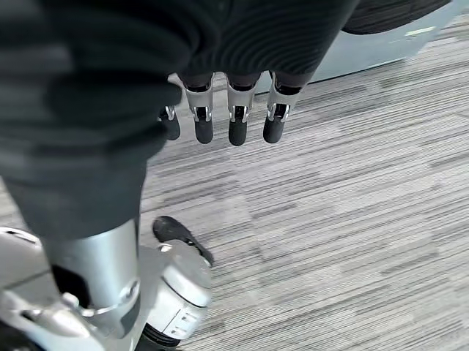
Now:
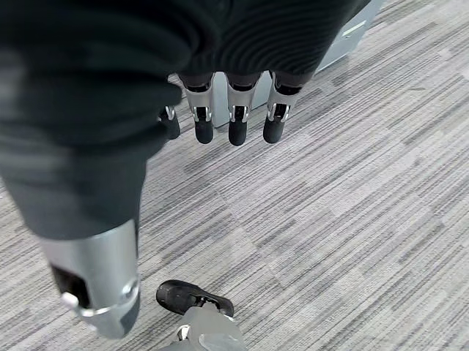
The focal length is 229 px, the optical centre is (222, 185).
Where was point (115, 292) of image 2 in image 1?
on the gripper
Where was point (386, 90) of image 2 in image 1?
[432, 107]
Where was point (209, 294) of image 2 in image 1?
[197, 242]
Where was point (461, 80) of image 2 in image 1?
out of view
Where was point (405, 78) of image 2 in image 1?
[455, 101]
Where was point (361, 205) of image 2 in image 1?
[364, 211]
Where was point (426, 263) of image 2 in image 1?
[408, 283]
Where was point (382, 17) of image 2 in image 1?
[452, 32]
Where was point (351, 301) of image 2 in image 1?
[322, 292]
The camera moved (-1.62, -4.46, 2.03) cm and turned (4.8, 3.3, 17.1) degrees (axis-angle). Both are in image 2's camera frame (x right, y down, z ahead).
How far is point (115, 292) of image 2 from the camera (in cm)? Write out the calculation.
Same point in image 1: it moves with the camera, so can't triangulate
Estimated depth ≈ 6.6 cm
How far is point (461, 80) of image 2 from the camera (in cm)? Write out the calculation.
Same point in image 1: out of view, so can't triangulate
Estimated depth ≈ 78.0 cm
